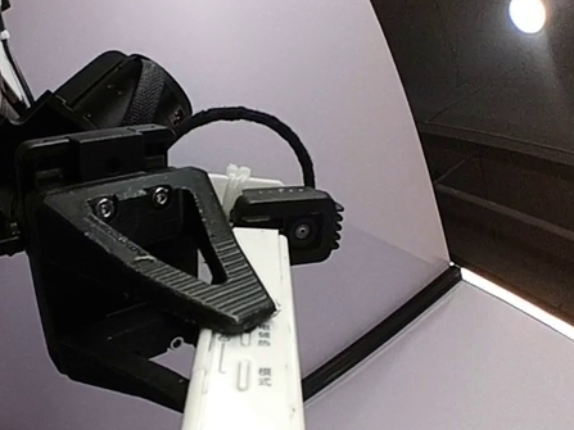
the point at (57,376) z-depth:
0.597 metres
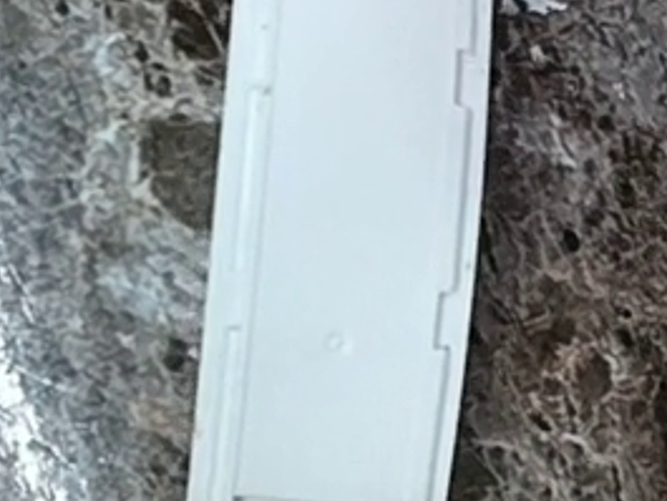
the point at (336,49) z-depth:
0.091 metres
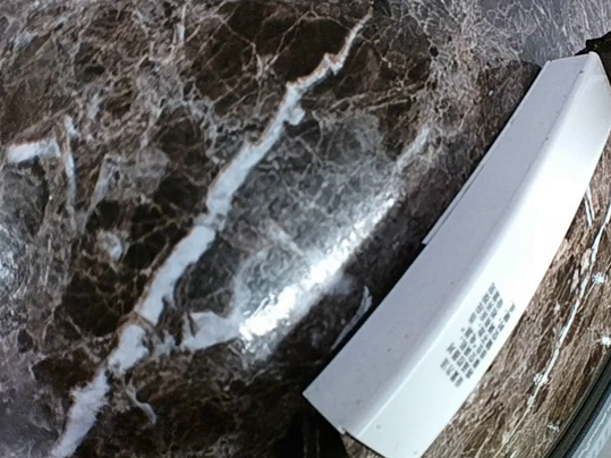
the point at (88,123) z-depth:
0.067 metres
